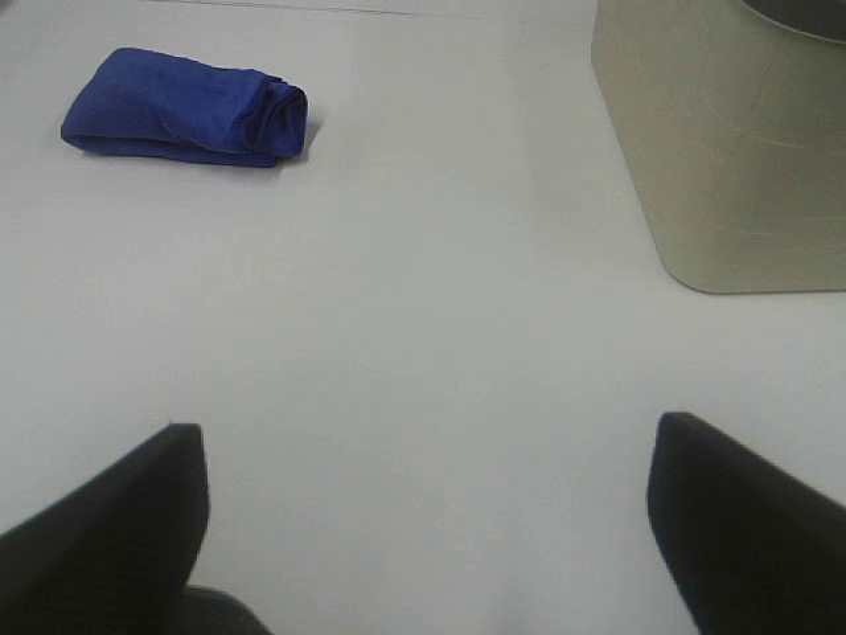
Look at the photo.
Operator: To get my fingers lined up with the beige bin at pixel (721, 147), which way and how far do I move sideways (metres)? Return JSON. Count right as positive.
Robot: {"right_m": 0.160}
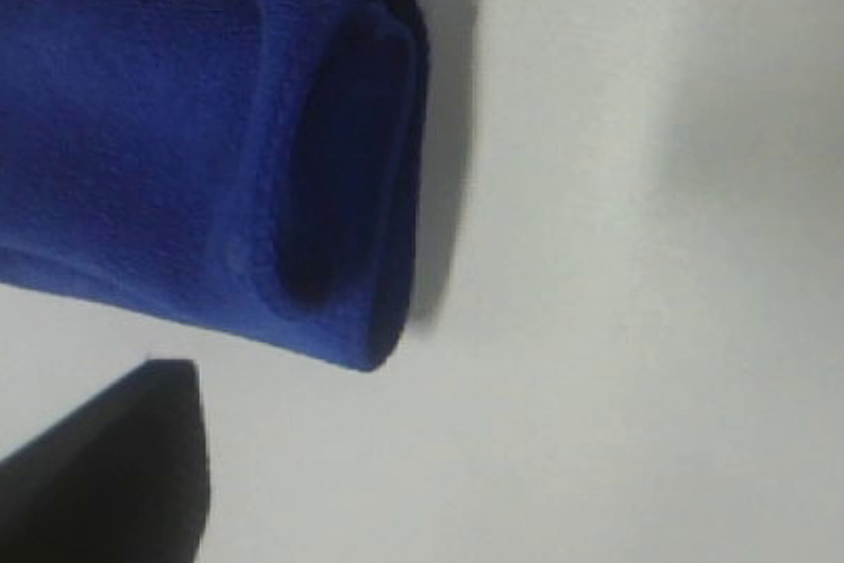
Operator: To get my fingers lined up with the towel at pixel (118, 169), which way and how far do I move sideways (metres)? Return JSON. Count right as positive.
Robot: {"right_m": -0.081}
